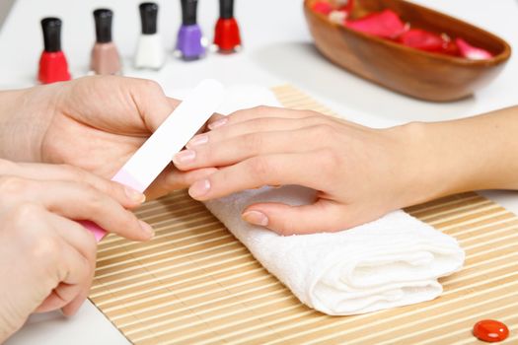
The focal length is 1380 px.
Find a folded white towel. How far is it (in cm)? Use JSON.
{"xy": [341, 254], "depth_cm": 107.8}
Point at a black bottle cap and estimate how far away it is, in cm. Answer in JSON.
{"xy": [51, 34], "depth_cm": 142.1}
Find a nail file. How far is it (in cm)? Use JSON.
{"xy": [168, 140], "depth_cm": 112.8}
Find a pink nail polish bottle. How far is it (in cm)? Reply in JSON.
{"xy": [105, 45], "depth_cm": 145.4}
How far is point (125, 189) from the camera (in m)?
1.094
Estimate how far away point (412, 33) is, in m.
1.486
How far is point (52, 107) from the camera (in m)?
1.206
